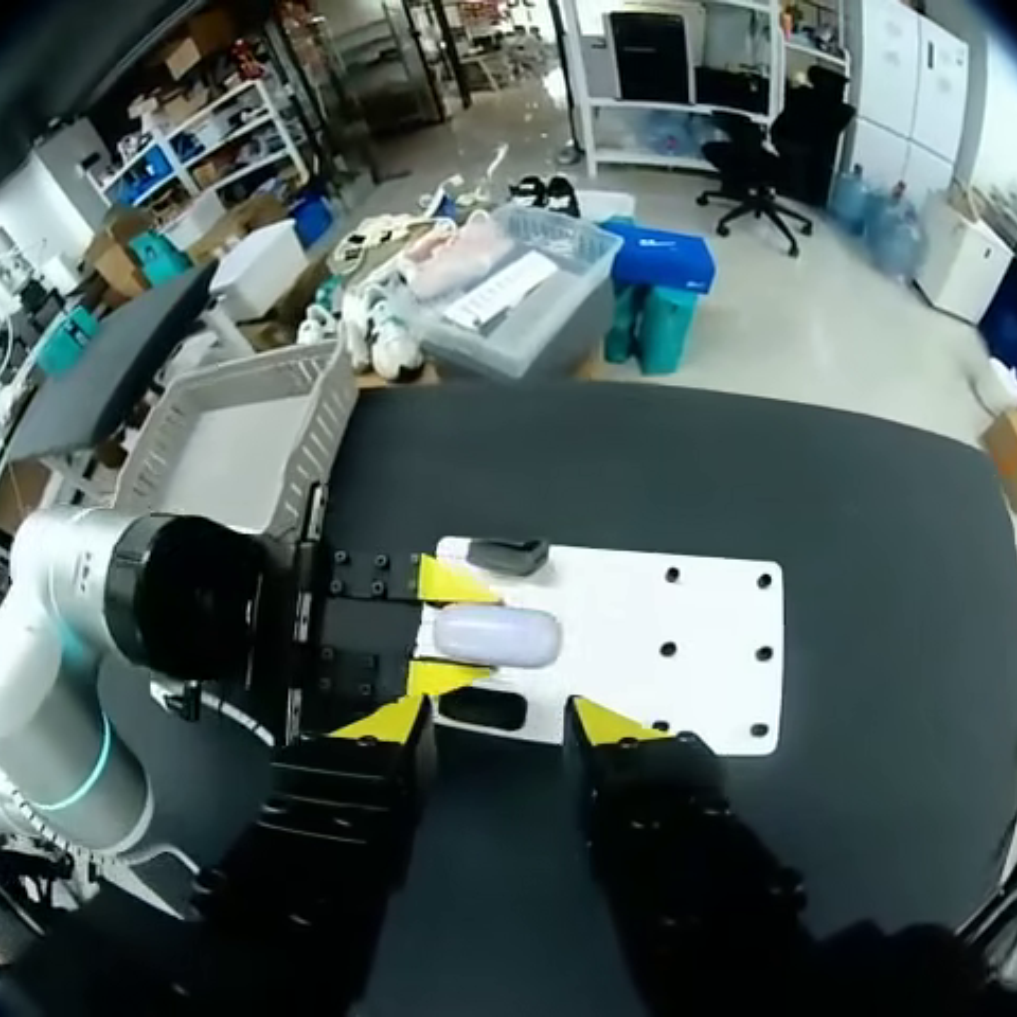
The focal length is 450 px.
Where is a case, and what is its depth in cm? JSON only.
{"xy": [494, 638], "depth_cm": 15.8}
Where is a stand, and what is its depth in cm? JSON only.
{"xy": [509, 556], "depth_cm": 34.7}
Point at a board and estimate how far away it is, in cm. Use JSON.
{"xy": [702, 638], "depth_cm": 31.5}
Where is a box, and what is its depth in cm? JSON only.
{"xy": [246, 435], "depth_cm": 53.1}
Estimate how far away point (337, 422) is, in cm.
47.1
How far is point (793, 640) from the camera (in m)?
0.302
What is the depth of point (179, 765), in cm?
35.5
